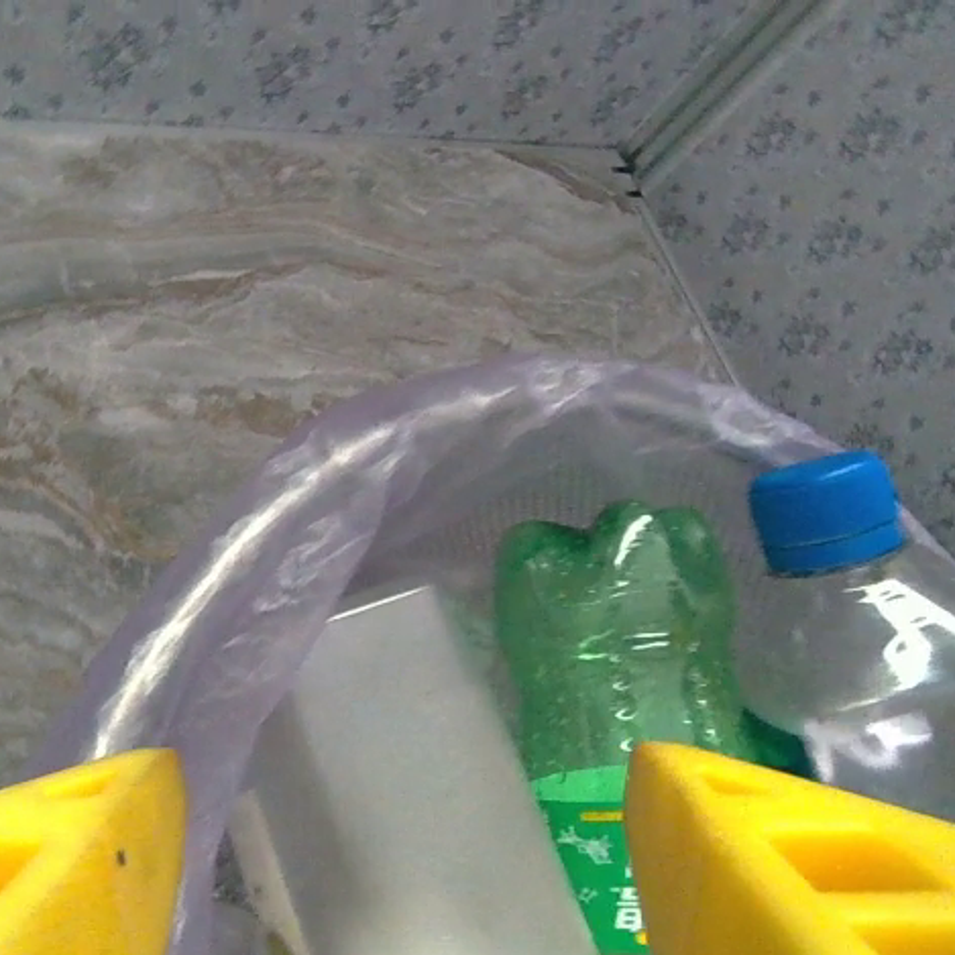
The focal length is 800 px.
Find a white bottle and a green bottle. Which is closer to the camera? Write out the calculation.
White bottle: pixel (907, 697), depth ≈ 17.8 cm
Green bottle: pixel (613, 611), depth ≈ 20.3 cm
Depths: 17.8 < 20.3
Closer: white bottle
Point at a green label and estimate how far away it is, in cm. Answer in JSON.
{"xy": [587, 825], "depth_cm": 18.8}
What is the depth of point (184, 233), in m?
0.501
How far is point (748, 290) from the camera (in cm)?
77.7
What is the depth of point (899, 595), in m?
0.182
